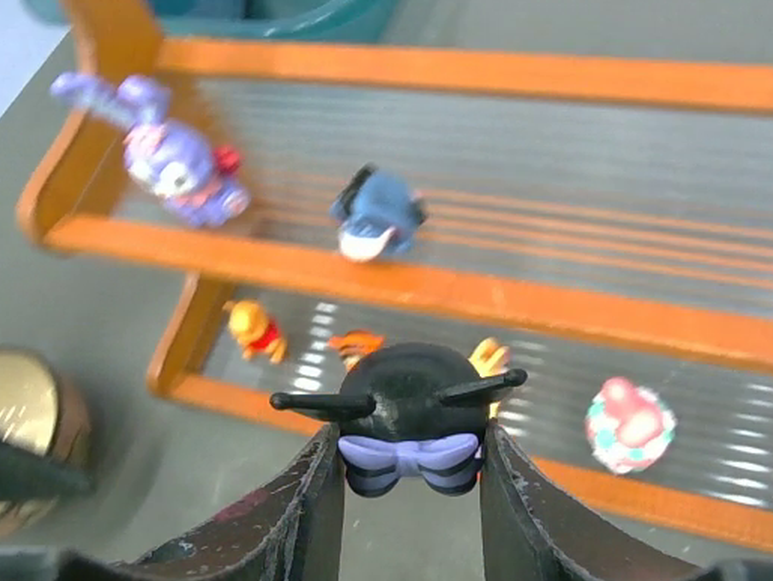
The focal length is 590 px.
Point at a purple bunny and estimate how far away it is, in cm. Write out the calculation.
Pixel: (169, 157)
Opposite edges: (85, 74), (237, 215)
Apparent size = √((237 - 85)² + (215 - 74)²) = 207 px
Physical size ≈ 8.5 cm
Distance = focal length × physical size / apparent size = 590 × 8.5 / 207 = 24.2 cm
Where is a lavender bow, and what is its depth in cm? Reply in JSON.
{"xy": [447, 461], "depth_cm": 12.9}
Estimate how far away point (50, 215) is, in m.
0.303
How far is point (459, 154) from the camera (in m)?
0.292
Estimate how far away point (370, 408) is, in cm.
12.9
